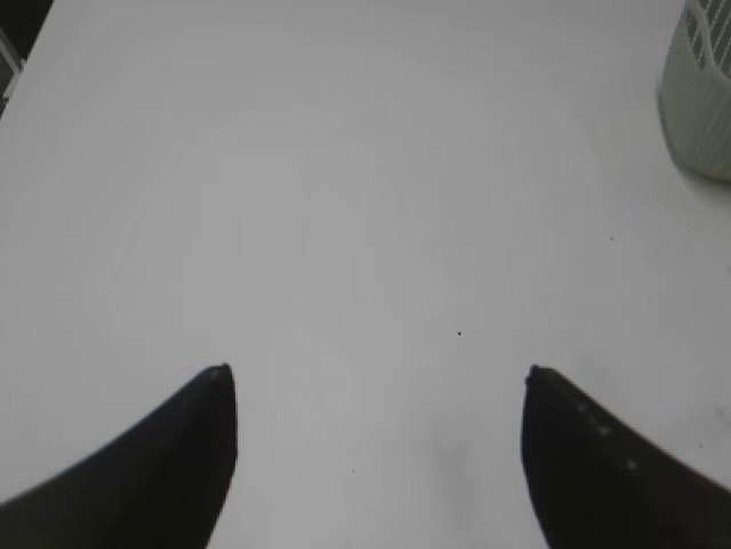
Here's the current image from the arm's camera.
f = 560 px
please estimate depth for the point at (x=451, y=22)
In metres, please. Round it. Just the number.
0.57
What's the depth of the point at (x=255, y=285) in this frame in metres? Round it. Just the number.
0.39
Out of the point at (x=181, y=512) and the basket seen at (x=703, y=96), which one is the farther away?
basket seen at (x=703, y=96)
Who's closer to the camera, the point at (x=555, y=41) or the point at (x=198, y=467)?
point at (x=198, y=467)
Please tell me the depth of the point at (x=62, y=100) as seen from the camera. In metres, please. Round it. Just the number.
0.49
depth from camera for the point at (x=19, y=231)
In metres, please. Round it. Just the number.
0.42
